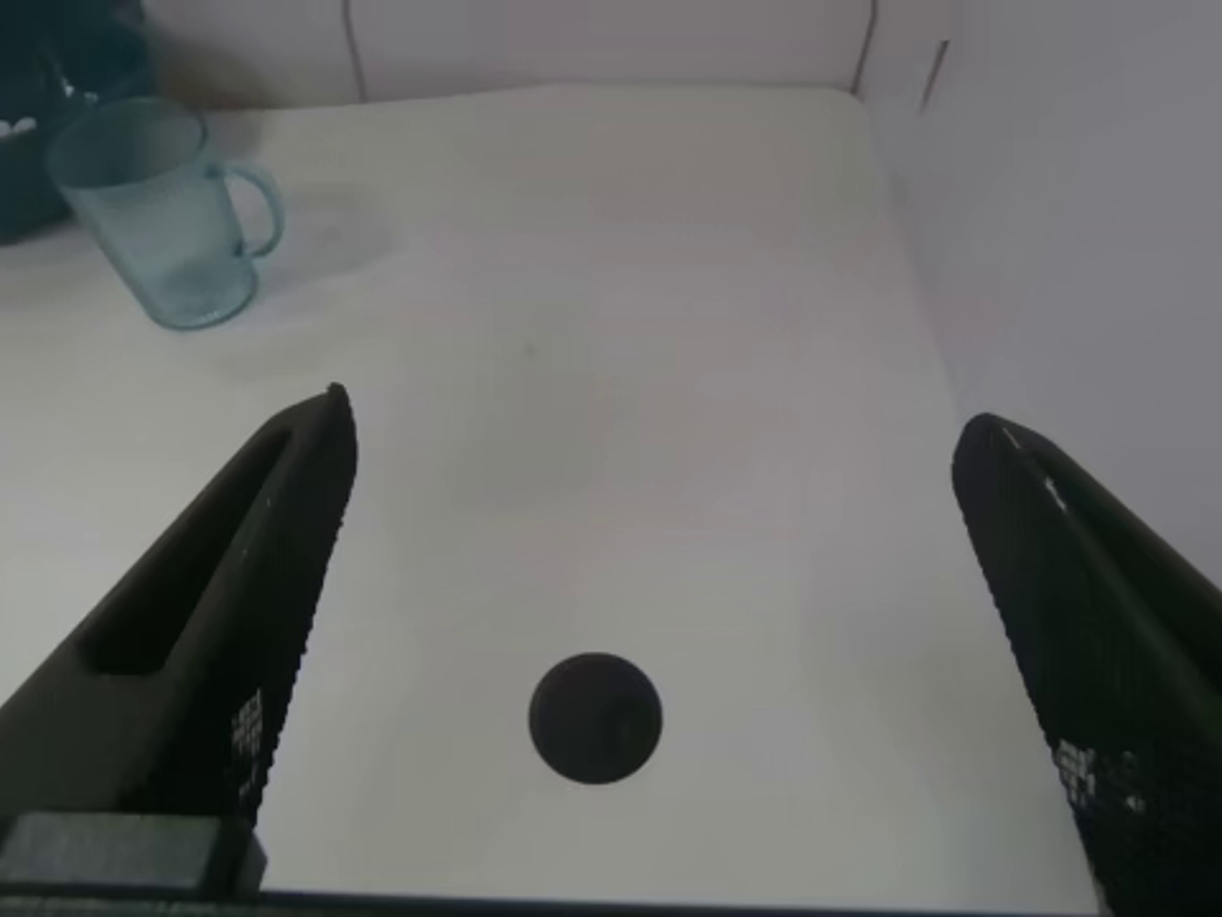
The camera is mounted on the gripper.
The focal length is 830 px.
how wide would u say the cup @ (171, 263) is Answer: 8.5 centimetres
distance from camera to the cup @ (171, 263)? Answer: 46.6 centimetres
